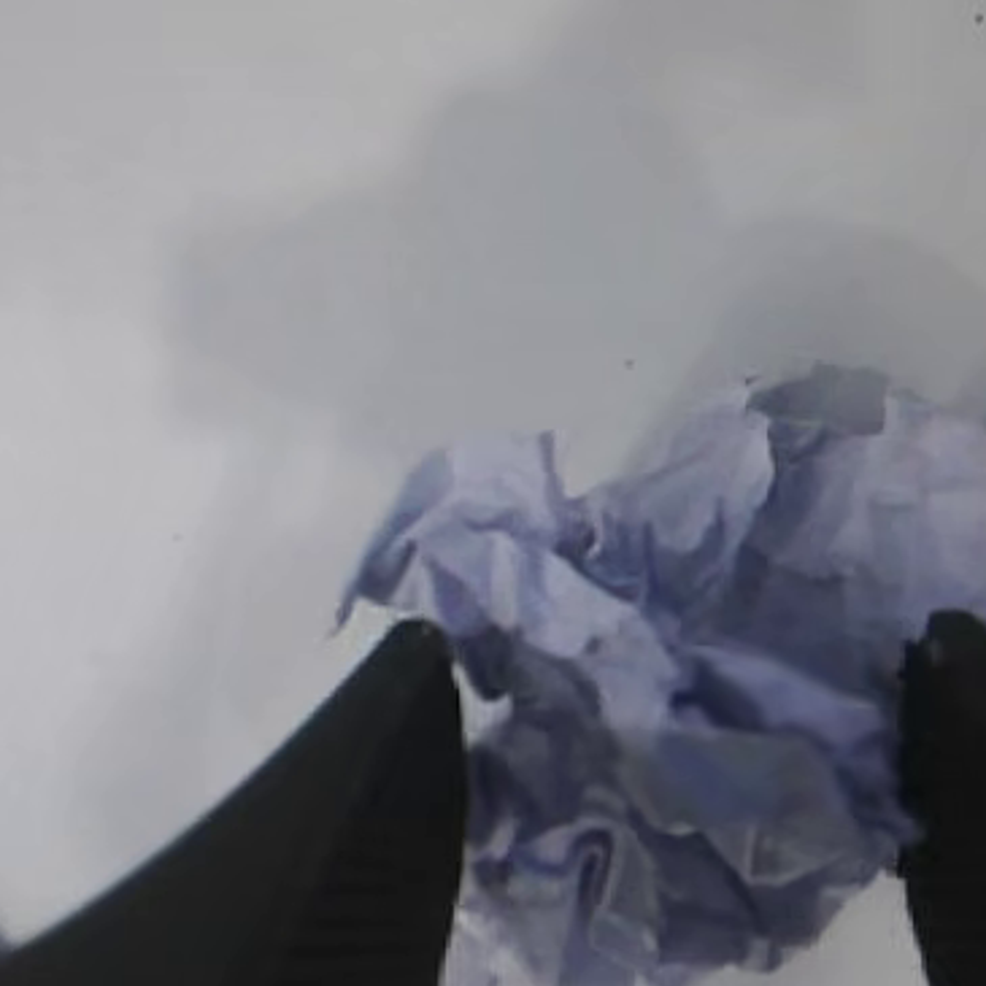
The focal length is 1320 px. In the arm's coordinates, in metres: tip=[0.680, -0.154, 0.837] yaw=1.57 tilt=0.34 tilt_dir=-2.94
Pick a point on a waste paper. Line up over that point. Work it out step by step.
Waste paper: at (773, 660)
Where the gripper would land: (674, 657)
Offset right in the image ~ 0.008 m
Offset up in the image ~ 0.002 m
Image right, in the arm's axes = (cos(yaw), sin(yaw)) = (cos(1.57), sin(1.57)) = (0.001, 1.000)
Image up, in the arm's axes = (-sin(yaw), cos(yaw)) = (-1.000, 0.001)
Move = offset right * image right + offset up * image up = 0.008 * (0.001, 1.000) + 0.002 * (-1.000, 0.001) = (-0.002, 0.008) m
New position = tip + move = (0.680, -0.154) + (-0.002, 0.008) = (0.678, -0.146) m
Distance to move = sqrt((-0.002)**2 + 0.008**2) = 0.008 m
Lined up before moving (within 0.02 m)? 0.008 < 0.02, so yes
